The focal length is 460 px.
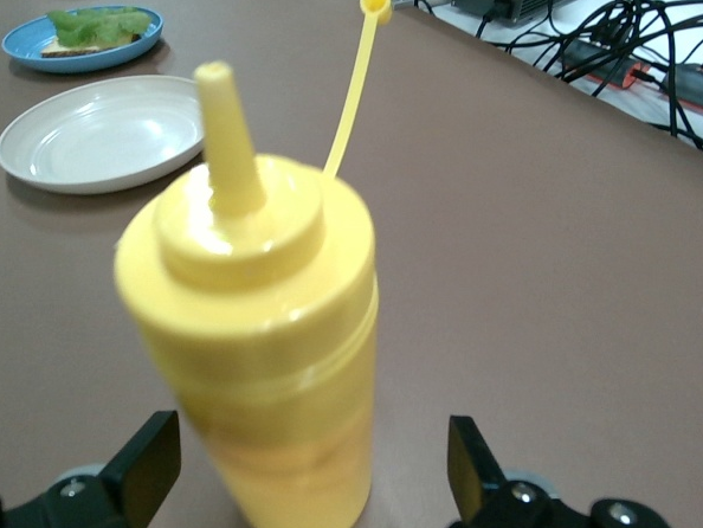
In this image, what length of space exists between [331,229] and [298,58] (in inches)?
21.27

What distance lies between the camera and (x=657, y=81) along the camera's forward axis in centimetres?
50.1

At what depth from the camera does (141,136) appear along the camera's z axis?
0.44 metres

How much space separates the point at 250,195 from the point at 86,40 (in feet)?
2.06

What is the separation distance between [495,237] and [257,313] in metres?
0.28

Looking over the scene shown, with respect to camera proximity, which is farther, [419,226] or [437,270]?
[419,226]

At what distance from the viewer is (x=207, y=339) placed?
0.09m

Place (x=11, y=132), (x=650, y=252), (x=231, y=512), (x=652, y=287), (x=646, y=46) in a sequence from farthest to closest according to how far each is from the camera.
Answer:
(x=646, y=46), (x=11, y=132), (x=650, y=252), (x=652, y=287), (x=231, y=512)

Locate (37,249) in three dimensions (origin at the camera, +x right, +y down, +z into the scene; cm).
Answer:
(-23.7, -1.1, 34.1)

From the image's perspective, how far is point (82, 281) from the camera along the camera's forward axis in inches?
12.45

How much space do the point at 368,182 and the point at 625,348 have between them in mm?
224

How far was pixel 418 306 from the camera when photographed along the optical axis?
0.975 ft

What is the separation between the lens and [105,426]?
9.61 inches

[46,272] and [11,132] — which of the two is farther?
[11,132]

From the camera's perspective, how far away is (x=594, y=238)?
338 mm

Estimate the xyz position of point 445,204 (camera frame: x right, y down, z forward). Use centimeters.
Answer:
(7.6, -4.8, 36.8)

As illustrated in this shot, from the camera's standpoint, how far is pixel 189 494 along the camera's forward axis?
8.69 inches

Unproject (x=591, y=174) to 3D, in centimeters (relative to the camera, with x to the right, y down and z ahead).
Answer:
(20.7, -7.7, 39.4)

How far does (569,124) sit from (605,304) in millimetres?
235

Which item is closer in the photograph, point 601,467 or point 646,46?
point 601,467

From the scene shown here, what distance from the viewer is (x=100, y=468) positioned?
0.23 m

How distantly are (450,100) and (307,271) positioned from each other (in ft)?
1.48

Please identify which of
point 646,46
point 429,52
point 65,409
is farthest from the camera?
point 429,52
